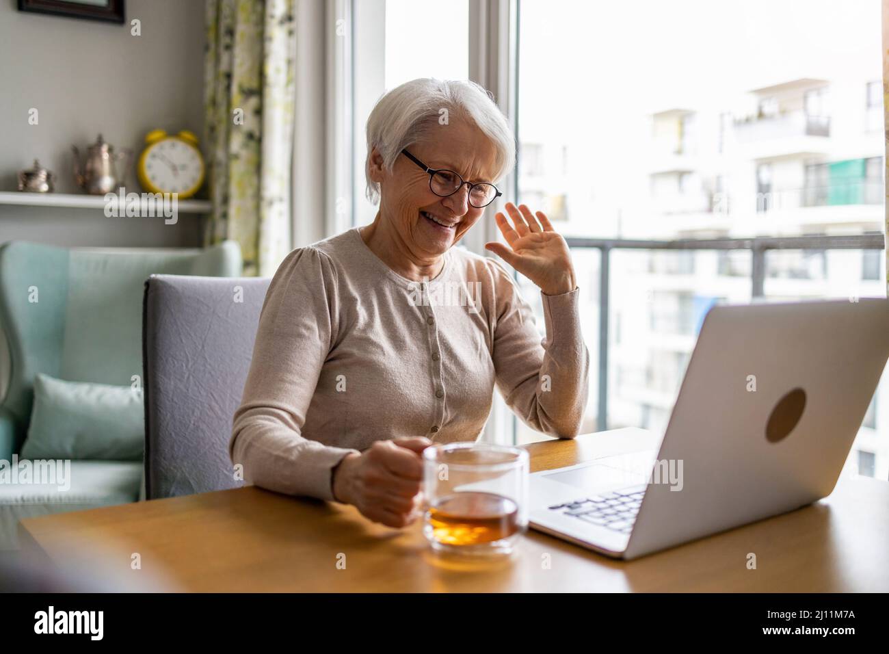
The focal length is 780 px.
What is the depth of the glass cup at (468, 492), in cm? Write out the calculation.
Endpoints: (475, 443), (475, 555)
True size ~ 10.8 cm
Size in pixels = 555 - 443 = 112 px
Distance = focal length * true size / size in pixels = 780 * 10.8 / 112 = 75.2 cm
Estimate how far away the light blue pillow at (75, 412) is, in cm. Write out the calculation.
Endpoints: (30, 417), (144, 417)
True size ~ 32.0 cm
Size in pixels = 144 - 30 = 114 px
Distance = focal length * true size / size in pixels = 780 * 32.0 / 114 = 218.9 cm
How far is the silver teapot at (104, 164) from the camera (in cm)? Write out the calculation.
Endpoints: (101, 134), (101, 195)
True size ~ 23.8 cm
Size in pixels = 195 - 134 = 61 px
Distance = focal length * true size / size in pixels = 780 * 23.8 / 61 = 304.3 cm
